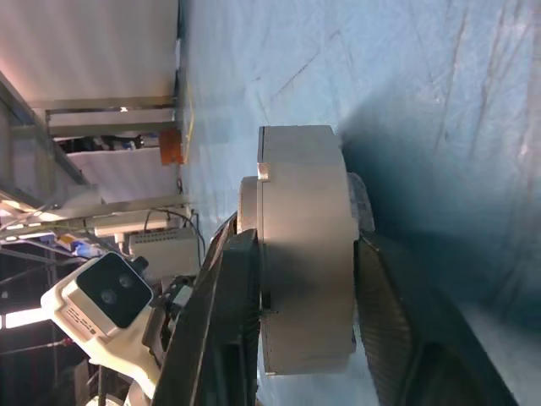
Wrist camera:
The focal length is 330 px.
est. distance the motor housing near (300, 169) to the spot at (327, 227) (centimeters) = 1.9
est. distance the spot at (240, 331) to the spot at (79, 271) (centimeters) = 19.4
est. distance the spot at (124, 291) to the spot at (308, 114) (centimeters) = 16.9
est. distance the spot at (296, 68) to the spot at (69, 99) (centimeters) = 95.2
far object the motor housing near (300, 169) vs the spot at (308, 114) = spot at (308, 114)
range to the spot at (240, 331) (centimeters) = 6.0
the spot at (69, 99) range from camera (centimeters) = 91.5
